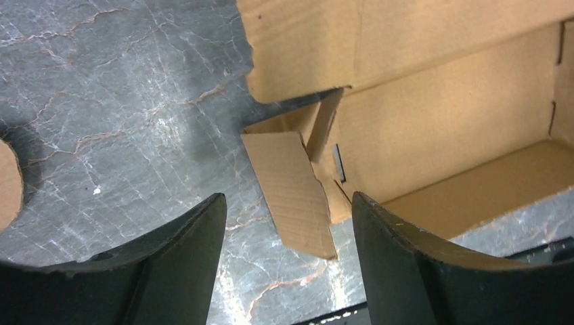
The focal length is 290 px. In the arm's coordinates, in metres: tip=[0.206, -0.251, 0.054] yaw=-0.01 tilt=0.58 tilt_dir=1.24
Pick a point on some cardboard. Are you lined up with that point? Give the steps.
Cardboard: at (11, 177)
Where the gripper would land: (280, 183)
Offset right in the picture: about -0.138 m
Offset up in the picture: about 0.012 m
Picture right, in the arm's axes = (cos(yaw), sin(yaw)) = (cos(-0.01), sin(-0.01)) = (1.000, -0.010)
Picture up, in the arm's axes = (-sin(yaw), cos(yaw)) = (0.010, 1.000)
Move = offset right * picture right + offset up * picture up = -0.138 * (1.000, -0.010) + 0.012 * (0.010, 1.000) = (-0.138, 0.013) m
New position = tip + move = (0.206, -0.251) + (-0.138, 0.013) = (0.068, -0.238) m
Distance to move = sqrt((-0.138)^2 + 0.013^2) = 0.139 m
Lined up (within 0.02 m)? 0.139 >= 0.02, so no
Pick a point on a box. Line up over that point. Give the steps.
Box: at (445, 139)
Where the gripper would land: (280, 183)
Offset right in the picture: about 0.126 m
Offset up in the picture: about 0.014 m
Picture right, in the arm's axes = (cos(yaw), sin(yaw)) = (cos(-0.01), sin(-0.01)) = (1.000, -0.010)
Picture up, in the arm's axes = (-sin(yaw), cos(yaw)) = (0.010, 1.000)
Move = offset right * picture right + offset up * picture up = 0.126 * (1.000, -0.010) + 0.014 * (0.010, 1.000) = (0.126, 0.013) m
New position = tip + move = (0.206, -0.251) + (0.126, 0.013) = (0.332, -0.238) m
Distance to move = sqrt(0.126^2 + 0.013^2) = 0.127 m
Lined up before the move (within 0.02 m)? 0.127 >= 0.02, so no
